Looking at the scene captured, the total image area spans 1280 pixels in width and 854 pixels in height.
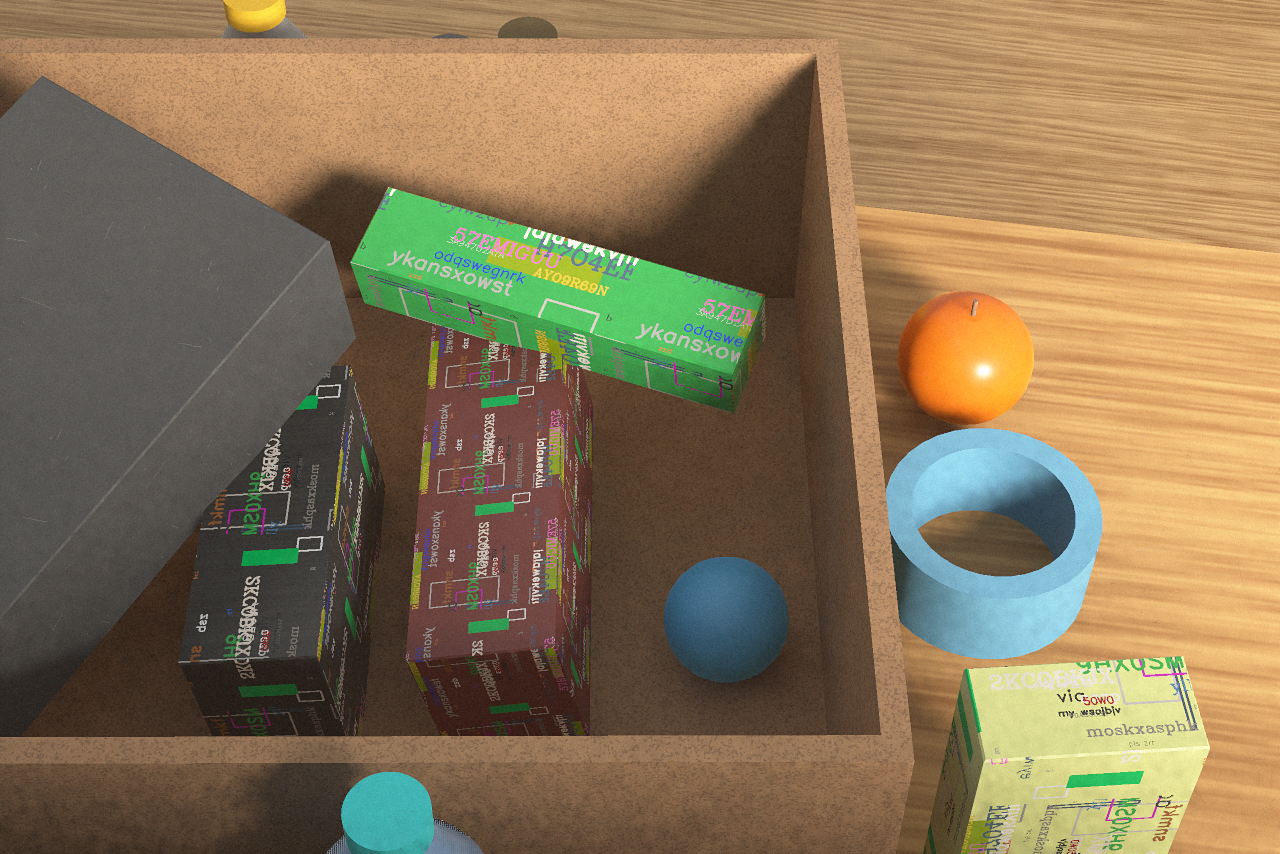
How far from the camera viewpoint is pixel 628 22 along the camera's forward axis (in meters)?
2.685

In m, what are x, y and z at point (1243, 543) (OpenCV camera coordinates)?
(0.294, 0.057, 1.009)

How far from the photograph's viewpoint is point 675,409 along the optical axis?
3.476ft

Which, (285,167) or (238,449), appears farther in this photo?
(285,167)

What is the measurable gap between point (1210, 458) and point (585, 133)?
0.354 metres

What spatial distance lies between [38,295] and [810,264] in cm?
36.8

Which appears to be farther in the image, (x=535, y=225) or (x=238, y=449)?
(x=535, y=225)

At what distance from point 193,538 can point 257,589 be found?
14.4 cm

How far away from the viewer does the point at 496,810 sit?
29.77 inches

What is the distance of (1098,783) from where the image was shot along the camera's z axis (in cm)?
74.9

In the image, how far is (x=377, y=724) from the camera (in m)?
0.936

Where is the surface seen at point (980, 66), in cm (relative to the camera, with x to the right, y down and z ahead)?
(43.3, -45.9, 263.2)

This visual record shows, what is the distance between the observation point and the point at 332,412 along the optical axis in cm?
93.3

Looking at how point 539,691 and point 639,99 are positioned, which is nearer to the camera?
point 539,691

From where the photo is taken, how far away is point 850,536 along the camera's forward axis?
83.8cm

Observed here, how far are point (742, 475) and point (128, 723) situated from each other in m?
0.318

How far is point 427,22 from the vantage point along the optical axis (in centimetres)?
268.3
